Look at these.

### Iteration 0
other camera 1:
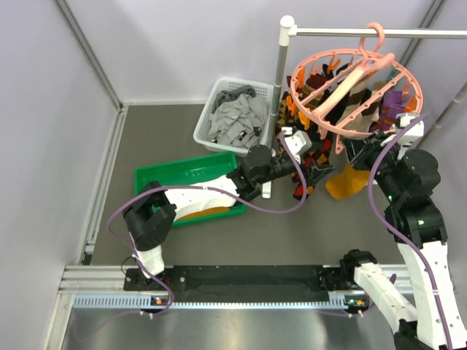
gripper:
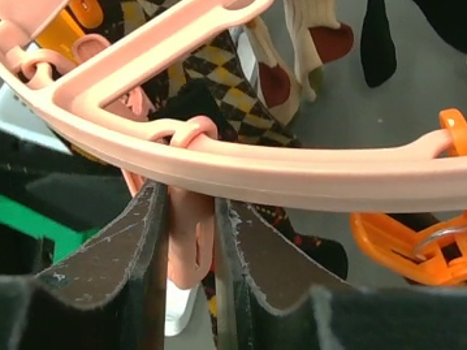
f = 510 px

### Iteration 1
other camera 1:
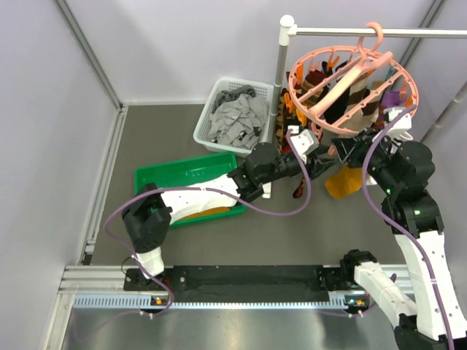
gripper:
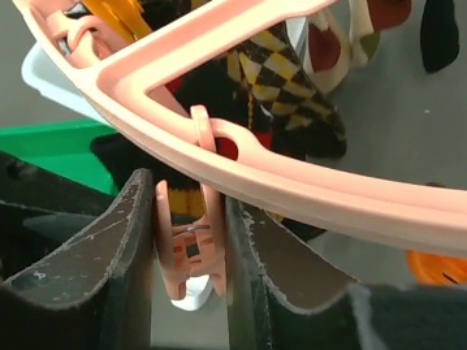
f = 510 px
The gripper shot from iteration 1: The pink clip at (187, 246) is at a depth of 0.133 metres.
